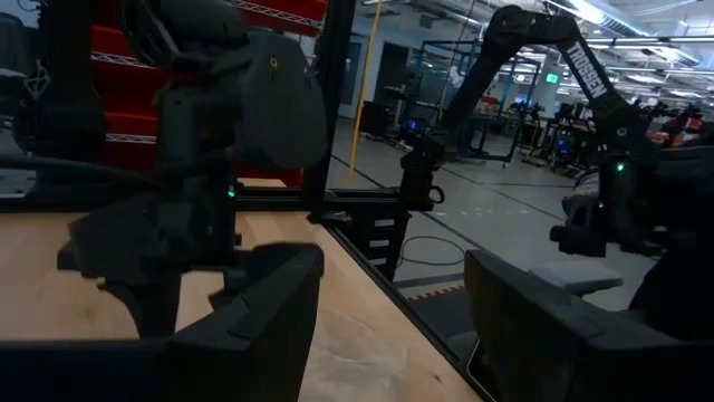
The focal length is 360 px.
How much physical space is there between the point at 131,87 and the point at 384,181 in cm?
228.9

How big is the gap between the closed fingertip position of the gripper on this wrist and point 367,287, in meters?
0.34

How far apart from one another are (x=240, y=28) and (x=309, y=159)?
0.11 m

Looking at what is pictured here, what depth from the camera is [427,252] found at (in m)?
2.43

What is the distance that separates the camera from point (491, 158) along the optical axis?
5190mm

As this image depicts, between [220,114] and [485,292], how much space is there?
7.06 inches

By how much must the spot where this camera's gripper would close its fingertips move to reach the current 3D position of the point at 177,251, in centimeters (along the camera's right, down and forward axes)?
(-11.2, 0.8, 9.2)

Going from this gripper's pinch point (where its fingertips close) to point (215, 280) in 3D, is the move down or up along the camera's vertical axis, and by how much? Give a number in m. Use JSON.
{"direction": "down", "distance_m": 0.065}

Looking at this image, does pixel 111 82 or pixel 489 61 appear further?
pixel 111 82

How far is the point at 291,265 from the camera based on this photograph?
91mm

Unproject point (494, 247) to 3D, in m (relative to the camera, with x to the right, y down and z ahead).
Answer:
(1.007, 0.322, 2.676)

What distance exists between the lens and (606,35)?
15.413 ft

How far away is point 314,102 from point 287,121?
27 millimetres

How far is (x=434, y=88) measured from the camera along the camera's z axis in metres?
4.80

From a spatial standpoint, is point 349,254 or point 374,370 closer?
point 374,370

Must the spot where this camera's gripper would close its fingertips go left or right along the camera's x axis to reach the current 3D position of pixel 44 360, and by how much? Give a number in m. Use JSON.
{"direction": "left", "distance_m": 0.041}

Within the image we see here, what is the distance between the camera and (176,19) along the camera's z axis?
0.712ft

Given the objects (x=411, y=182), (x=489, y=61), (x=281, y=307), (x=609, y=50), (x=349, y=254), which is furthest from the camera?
(x=609, y=50)

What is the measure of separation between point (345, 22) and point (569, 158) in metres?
5.29

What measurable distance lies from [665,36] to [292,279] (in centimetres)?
619.6

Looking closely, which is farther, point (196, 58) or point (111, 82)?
point (111, 82)

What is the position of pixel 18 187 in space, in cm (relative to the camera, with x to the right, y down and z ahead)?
(-44.8, -2.2, 46.9)

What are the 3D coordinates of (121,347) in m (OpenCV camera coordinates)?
(-0.023, 0.014, 0.035)

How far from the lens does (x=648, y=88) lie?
183.53 inches

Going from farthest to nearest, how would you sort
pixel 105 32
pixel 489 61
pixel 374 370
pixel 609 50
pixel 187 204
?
1. pixel 609 50
2. pixel 105 32
3. pixel 489 61
4. pixel 374 370
5. pixel 187 204

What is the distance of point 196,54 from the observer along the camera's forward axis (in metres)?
0.22

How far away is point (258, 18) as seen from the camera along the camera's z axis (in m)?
1.71
